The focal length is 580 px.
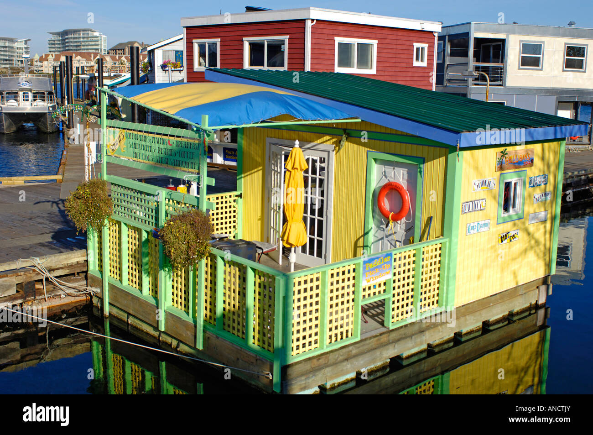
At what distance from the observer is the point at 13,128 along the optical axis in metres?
46.1

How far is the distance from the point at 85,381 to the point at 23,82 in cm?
4611

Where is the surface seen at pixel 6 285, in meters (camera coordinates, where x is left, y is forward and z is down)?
(4.94, 9.84, 1.16)

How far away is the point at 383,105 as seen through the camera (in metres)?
9.55

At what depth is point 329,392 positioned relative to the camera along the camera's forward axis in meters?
7.64

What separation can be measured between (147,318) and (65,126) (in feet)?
138

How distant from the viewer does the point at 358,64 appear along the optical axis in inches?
878

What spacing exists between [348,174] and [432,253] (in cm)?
226

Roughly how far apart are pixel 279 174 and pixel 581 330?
632 cm

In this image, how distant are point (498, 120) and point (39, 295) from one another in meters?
8.66

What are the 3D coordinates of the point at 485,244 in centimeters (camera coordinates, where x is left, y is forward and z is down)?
(-305, 935, 44)

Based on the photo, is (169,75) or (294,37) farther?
(169,75)

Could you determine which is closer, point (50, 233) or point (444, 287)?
point (444, 287)

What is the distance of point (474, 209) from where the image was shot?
8977 millimetres

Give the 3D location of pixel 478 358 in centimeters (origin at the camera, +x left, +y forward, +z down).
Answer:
(-291, 923, 224)

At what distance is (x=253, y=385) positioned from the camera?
7625mm

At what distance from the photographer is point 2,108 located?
1783 inches

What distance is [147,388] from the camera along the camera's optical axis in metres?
8.37

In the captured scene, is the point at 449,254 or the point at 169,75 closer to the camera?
the point at 449,254

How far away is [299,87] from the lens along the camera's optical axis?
10734 mm

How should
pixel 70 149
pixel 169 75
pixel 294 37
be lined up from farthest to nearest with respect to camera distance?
pixel 169 75 > pixel 70 149 > pixel 294 37

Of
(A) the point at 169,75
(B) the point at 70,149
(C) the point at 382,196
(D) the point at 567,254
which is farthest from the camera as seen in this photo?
(A) the point at 169,75

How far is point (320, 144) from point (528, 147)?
3594 mm
